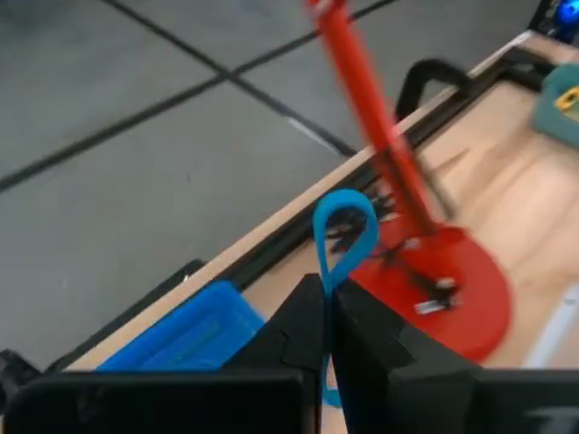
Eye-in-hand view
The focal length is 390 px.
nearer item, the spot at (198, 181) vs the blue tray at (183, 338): blue tray at (183, 338)
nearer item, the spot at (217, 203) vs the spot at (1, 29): spot at (217, 203)
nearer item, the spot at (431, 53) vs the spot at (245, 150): spot at (245, 150)
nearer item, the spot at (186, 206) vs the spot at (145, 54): spot at (186, 206)
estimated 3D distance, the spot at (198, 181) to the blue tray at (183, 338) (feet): 4.3
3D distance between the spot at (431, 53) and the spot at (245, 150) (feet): 4.0
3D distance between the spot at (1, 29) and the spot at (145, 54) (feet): 3.0
